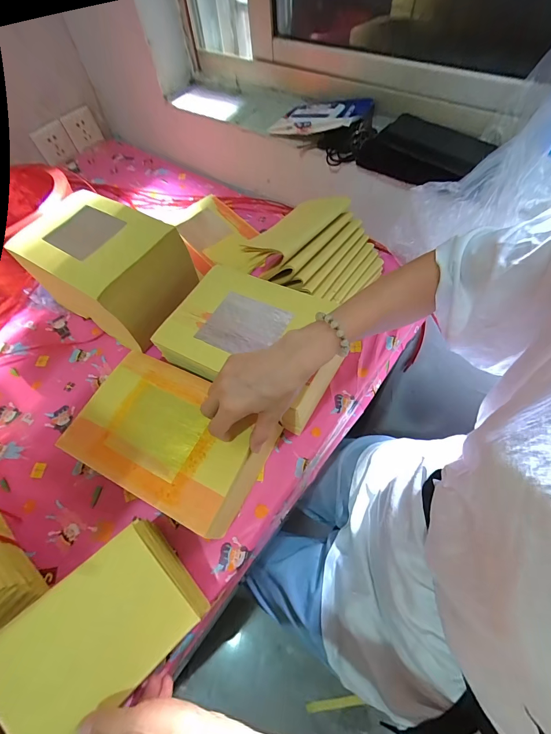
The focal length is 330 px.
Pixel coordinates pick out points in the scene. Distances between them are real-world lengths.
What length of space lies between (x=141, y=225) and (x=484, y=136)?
527mm

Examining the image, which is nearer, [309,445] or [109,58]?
[309,445]

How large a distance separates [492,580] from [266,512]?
0.836 feet

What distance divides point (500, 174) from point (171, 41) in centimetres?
77.6

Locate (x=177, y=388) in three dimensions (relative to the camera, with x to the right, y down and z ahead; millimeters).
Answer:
(-131, 28, 437)

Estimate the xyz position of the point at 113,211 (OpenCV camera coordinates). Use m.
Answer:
(-0.261, -0.251, 0.525)

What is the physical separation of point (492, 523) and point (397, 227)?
448 millimetres

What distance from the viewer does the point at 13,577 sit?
13.43 inches

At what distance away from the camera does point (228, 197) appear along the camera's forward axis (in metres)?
0.760

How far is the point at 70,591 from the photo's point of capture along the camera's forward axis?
0.306 m

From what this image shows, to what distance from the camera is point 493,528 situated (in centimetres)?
22.9

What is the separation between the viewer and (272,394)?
0.326m

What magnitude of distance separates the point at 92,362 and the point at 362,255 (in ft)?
1.591

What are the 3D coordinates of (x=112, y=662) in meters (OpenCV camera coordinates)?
(-0.147, 0.267, 0.294)

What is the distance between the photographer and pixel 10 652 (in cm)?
27.8

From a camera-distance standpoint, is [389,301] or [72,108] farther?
[72,108]

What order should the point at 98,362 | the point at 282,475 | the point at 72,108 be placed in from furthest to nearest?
the point at 72,108 → the point at 98,362 → the point at 282,475

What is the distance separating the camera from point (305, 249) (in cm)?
47.6

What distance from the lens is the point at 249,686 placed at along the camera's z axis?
0.883m

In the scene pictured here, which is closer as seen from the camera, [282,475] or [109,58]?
[282,475]

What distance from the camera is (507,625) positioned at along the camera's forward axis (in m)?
0.196

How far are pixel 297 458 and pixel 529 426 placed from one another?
276 millimetres

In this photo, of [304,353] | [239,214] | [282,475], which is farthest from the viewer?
[239,214]
